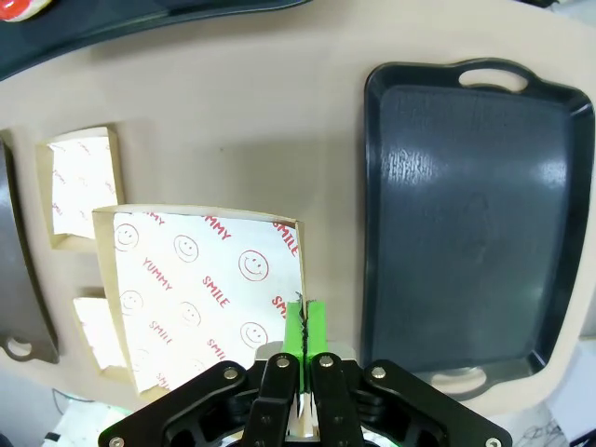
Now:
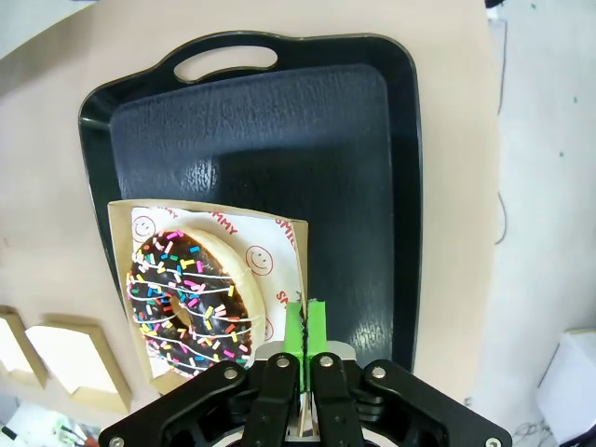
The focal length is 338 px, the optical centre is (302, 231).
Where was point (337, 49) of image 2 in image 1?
[557, 92]
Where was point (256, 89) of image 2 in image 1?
[507, 105]
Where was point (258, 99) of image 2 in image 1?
[507, 112]
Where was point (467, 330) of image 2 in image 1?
[586, 294]
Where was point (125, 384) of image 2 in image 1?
hidden
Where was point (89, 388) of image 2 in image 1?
hidden
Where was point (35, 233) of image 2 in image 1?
[233, 199]
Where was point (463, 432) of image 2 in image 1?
on the gripper
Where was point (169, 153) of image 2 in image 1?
[438, 138]
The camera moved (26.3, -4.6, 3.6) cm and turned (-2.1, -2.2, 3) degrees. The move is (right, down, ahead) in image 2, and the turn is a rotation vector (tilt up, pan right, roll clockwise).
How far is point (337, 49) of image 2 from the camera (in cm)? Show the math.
Same point in image 1: (557, 92)
Lens distortion: too large to triangulate
Depth ≈ 22.6 cm
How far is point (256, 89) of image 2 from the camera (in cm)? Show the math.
Same point in image 1: (507, 105)
Lens distortion: too large to triangulate
Depth ≈ 25.3 cm
